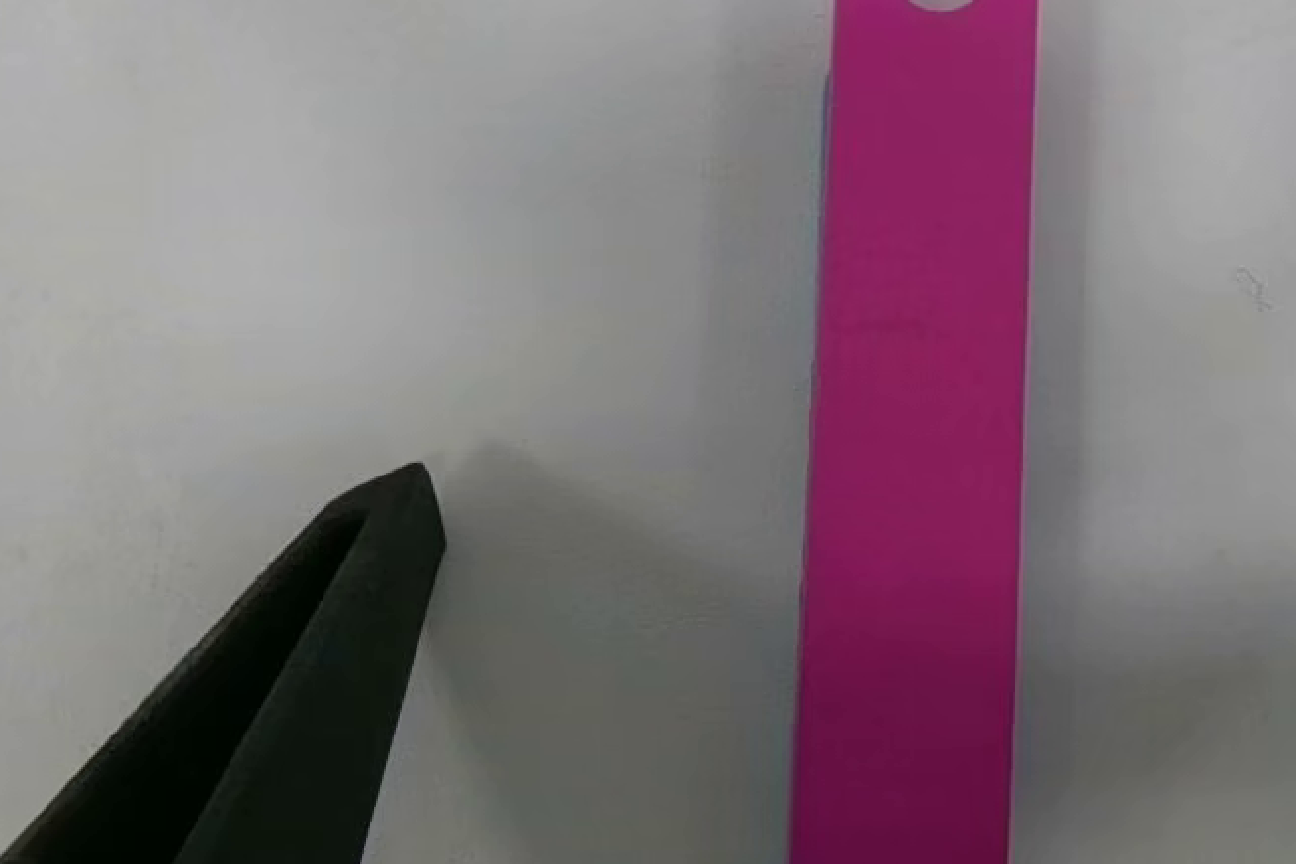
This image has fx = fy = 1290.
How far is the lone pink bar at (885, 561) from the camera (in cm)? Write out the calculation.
Physical size ≈ 2.0 cm
Edges: (804, 557), (1020, 568)
Apparent size = √((1020 - 804)² + (568 - 557)²) = 216 px
Depth = focal length · physical size / apparent size = 1290 · 2.0 / 216 = 11.9 cm
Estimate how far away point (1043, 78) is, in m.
0.143
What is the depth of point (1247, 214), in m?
0.141
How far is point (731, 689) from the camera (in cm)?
13.2
